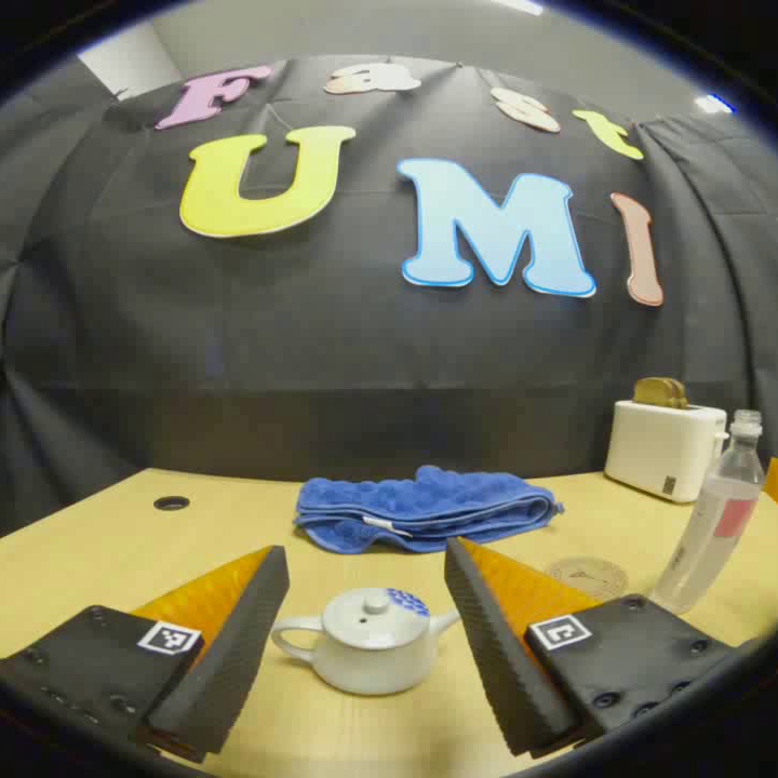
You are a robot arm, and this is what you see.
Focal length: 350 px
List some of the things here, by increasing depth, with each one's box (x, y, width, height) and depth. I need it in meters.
1. round wooden coaster: [545, 556, 83, 46], 0.236 m
2. blue towel: [295, 466, 268, 87], 0.400 m
3. yellow letter u: [180, 125, 176, 113], 0.519 m
4. blue letter m: [398, 159, 197, 138], 0.541 m

